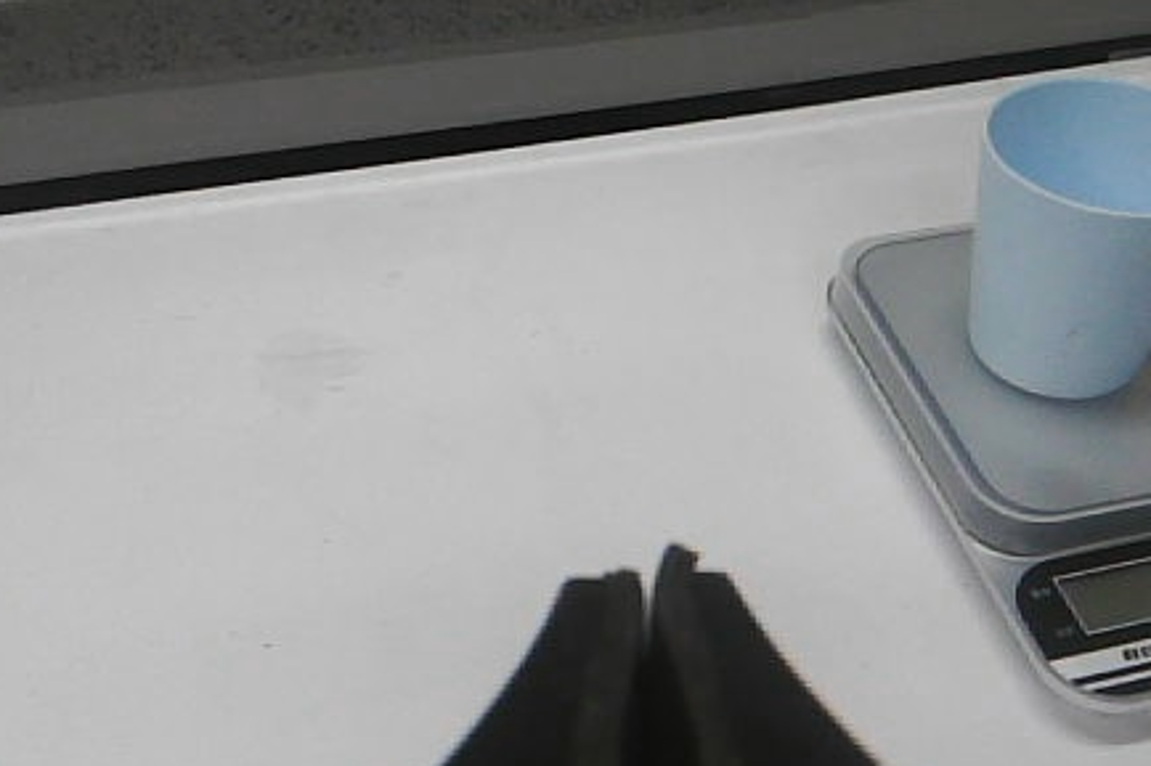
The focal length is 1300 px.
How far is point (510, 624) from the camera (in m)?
0.40
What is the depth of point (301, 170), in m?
0.60
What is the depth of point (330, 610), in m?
0.40
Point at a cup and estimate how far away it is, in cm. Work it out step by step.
Location: (1109, 178)
Opposite edges: (1000, 378), (1144, 89)
Apparent span = √((1144 − 1000)² + (378 − 89)²) = 323 px
Actual span ≈ 10.2 cm
Distance from the camera = focal length × actual span ÷ apparent span = 1300 × 10.2 ÷ 323 = 41.1 cm
